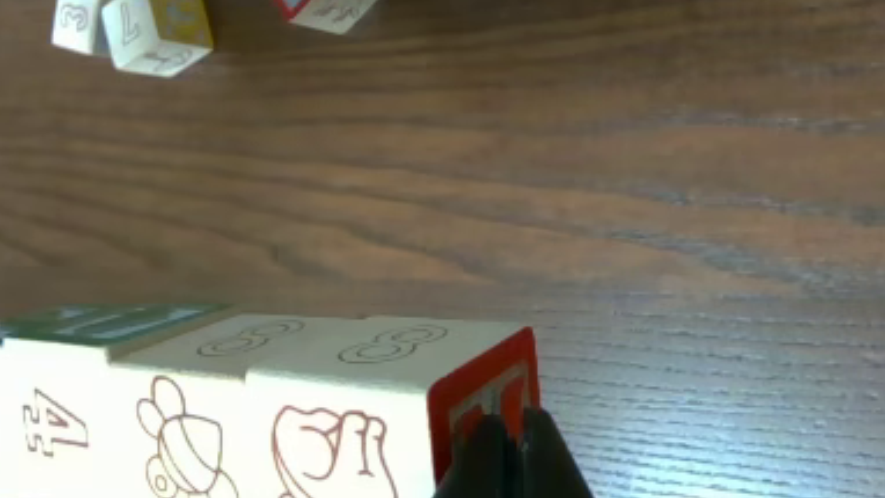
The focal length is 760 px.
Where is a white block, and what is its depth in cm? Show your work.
Pixel: (158, 28)
Edge pixels: (107, 40), (205, 15)
Apparent size = √((205 − 107)² + (40 − 15)²) = 101 px
Physical size ≈ 4.1 cm
Depth = focal length × physical size / apparent size = 760 × 4.1 / 101 = 30.9 cm
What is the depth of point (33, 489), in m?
0.13
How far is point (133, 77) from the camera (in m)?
0.36
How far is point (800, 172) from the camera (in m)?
0.22
